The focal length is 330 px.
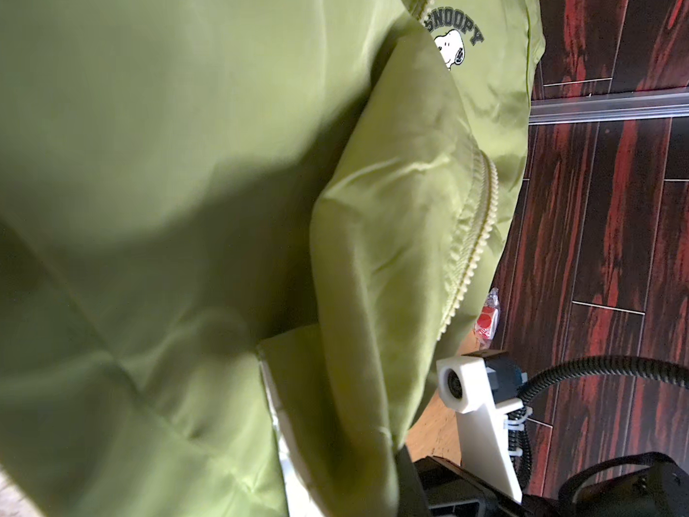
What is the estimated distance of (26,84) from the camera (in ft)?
0.229

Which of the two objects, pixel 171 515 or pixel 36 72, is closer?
pixel 36 72

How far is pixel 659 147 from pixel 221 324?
30.52 inches

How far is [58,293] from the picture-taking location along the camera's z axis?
0.080 meters

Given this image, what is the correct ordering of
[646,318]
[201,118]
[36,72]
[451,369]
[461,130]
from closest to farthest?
[36,72] < [201,118] < [461,130] < [451,369] < [646,318]

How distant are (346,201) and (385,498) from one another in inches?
3.05

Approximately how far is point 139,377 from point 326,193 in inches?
2.83

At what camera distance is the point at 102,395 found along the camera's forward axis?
0.088 m

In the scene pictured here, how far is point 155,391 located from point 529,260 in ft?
2.266

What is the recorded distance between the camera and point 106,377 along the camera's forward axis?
8.8 cm

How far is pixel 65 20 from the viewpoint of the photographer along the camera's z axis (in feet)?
0.234

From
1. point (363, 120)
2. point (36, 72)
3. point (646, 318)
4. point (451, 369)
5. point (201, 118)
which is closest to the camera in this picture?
point (36, 72)

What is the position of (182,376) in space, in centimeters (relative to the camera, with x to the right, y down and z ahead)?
(-4.6, 3.2, 10.0)

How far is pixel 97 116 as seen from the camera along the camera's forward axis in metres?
0.077

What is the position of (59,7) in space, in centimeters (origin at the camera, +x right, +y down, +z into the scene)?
(-5.2, -4.3, 7.0)

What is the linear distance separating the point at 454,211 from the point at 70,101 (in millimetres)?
120

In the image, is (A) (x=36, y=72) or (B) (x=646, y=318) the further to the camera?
(B) (x=646, y=318)

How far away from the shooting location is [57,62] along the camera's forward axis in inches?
2.82

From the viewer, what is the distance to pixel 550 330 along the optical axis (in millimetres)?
592

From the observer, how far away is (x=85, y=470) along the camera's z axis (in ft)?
0.281

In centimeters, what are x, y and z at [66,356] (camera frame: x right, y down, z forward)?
(-6.3, 2.1, 8.2)

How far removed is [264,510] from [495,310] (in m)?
0.522

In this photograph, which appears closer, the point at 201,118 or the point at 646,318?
the point at 201,118
